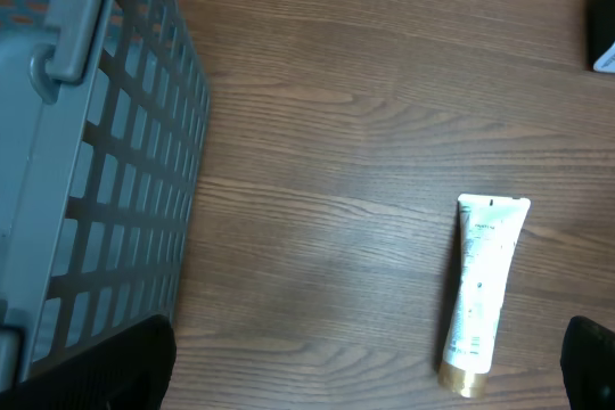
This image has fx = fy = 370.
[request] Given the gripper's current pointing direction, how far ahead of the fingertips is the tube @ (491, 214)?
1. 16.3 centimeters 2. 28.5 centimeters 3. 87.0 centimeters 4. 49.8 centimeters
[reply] 2
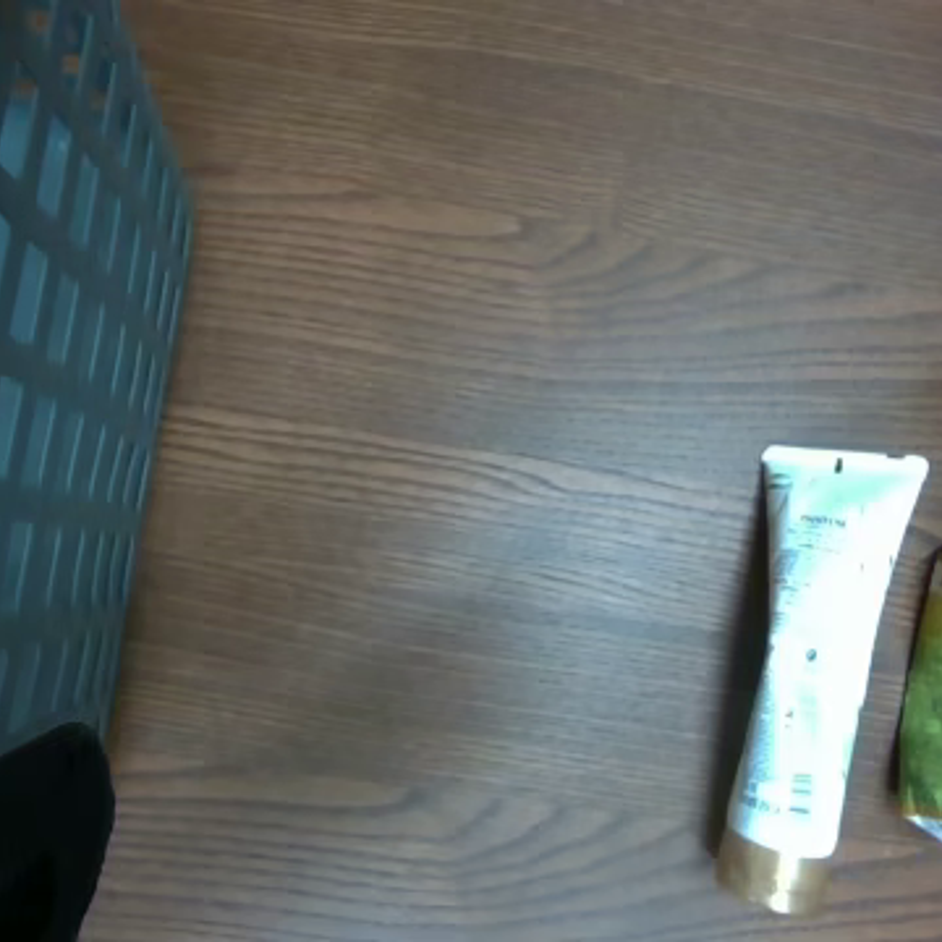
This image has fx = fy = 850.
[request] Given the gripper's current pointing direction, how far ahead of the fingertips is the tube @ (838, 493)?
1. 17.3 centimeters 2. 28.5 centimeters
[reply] 2
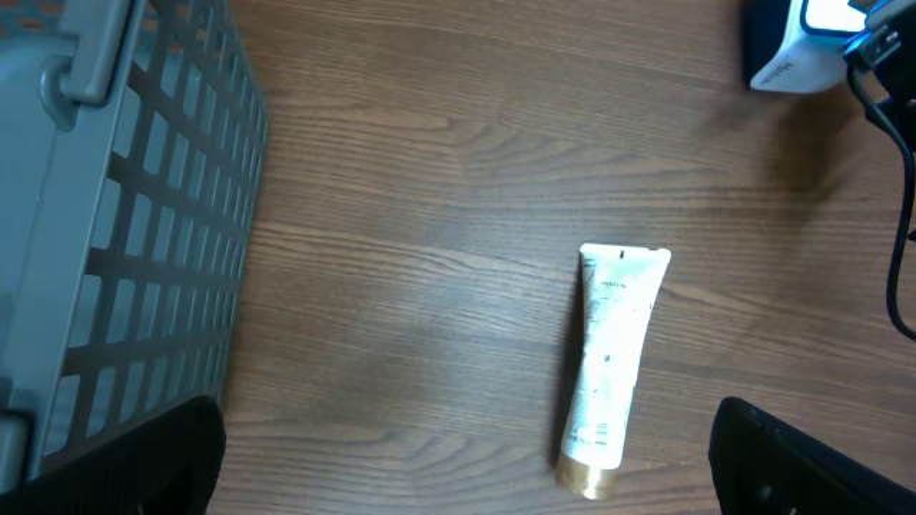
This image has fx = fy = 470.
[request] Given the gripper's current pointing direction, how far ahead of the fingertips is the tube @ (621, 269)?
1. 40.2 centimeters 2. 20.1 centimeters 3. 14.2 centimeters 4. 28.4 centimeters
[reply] 4
